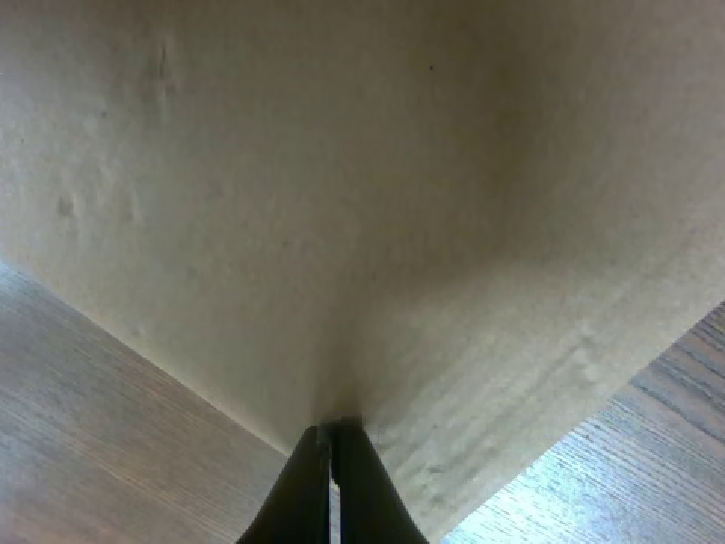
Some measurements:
Q1. Tell me if the surface at <404, 121> is nearer to the camera than 5 centimetres.
A1. no

Q2. Depth reading at the surface at <298, 162> in cm?
A2. 8.0

Q3. Report the depth difference of the surface at <44, 431> with respect to the surface at <598, 103>. In cm, please.
A3. 16.0

Q4. Could you tell me how far apart the surface at <142, 126> and the surface at <385, 231> really are in cm?
A4. 4.5

Q5. Estimate the camera's range to the surface at <142, 126>. In cm, please.
A5. 8.1

Q6. Quick one: depth of the surface at <475, 239> in cm?
A6. 8.3

